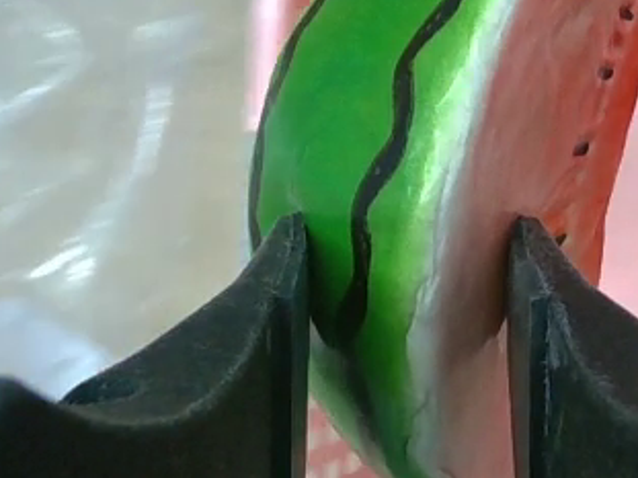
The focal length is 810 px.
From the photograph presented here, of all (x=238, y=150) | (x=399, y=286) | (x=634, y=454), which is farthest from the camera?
(x=238, y=150)

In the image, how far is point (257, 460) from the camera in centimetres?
8.7

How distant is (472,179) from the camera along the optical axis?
0.12 metres

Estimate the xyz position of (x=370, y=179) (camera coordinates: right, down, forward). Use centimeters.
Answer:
(0.8, -0.9, 12.7)

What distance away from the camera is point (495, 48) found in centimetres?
12.2

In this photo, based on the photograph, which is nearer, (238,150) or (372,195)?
(372,195)

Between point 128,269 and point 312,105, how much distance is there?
0.926ft

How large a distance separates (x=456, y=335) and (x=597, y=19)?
68 millimetres

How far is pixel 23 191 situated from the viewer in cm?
43.6

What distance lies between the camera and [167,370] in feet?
0.28

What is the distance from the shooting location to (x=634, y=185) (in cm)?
29.0

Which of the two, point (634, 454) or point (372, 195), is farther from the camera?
point (372, 195)

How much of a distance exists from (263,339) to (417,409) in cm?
4.5

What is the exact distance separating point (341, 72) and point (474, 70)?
0.03 metres

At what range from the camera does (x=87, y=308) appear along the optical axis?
41.4 cm

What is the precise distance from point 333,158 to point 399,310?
0.03 m

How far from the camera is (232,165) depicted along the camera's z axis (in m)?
0.38

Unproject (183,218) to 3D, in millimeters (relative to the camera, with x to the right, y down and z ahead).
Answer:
(-62, -10, 389)

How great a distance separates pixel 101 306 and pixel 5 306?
2.48 inches

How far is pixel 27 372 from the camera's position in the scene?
43.1 centimetres

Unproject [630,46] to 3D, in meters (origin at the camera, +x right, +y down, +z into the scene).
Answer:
(0.067, -0.041, 0.163)

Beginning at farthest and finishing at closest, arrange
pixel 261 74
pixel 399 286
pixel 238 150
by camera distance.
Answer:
pixel 238 150, pixel 261 74, pixel 399 286

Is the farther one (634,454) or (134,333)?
(134,333)
